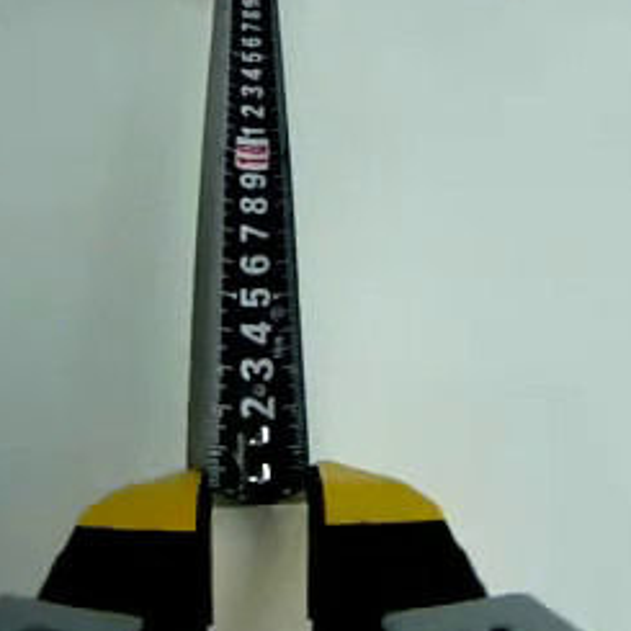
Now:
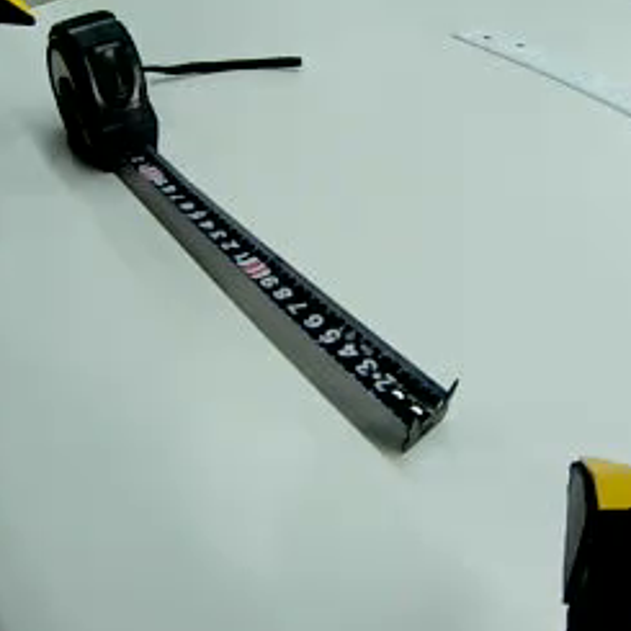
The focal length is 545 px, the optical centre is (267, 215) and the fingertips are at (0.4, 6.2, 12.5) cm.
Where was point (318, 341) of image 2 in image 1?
[232, 295]
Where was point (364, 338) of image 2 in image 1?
[287, 329]
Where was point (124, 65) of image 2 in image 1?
out of view
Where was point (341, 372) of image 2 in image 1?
[219, 355]
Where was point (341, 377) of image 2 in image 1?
[215, 360]
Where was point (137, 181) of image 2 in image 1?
out of view
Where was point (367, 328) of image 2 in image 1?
[299, 319]
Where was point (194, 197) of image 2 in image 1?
[268, 35]
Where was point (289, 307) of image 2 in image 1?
[243, 229]
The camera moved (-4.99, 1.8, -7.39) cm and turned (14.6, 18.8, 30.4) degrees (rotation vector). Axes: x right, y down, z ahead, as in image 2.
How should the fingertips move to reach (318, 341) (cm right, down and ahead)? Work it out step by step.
Same point in image 1: (232, 295)
Lens distortion: small
With the camera's turn undone = (232, 295) rotated by (-14.6, -18.8, -30.4) degrees = (134, 510)
Shift in x = 134 − 318 = -184 px
Pixels from centre = 134 − 267 = -133 px
Depth = (focal length × move right − pixels from centre × move ahead) ÷ shift = (545 × (-4.99) − (-133) × (-7.39)) ÷ (-184) = (-2719.55 − 982.87) ÷ (-184) = -3702.42 ÷ (-184) = 20.1 cm
Right of the camera = (x − centre x) × depth ÷ focal length = (318 − 267) × 20.1 ÷ 545 = 1.9 cm
Down from the camera = (y − centre y) × depth ÷ focal length = (341 − 215) × 20.1 ÷ 545 = 4.6 cm
From the fingertips = (right, down, depth) − fingertips = (1.9, 4.6, 20.1) − (0.4, 6.2, 12.5) = (1.5, -1.6, 7.6) cm
Between the fingers? no
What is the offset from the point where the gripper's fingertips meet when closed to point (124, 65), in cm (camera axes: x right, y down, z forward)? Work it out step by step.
Same point in image 1: out of view, so can't triangulate
Depth by eye ≈ 30.3 cm
Right of the camera ≈ -8.3 cm
Down from the camera ≈ -8.8 cm
From the fingertips = (right, down, depth) − fingertips = (-8.3, -8.8, 30.3) − (0.4, 6.2, 12.5) = (-8.7, -15.0, 17.8) cm
Between the fingers? no
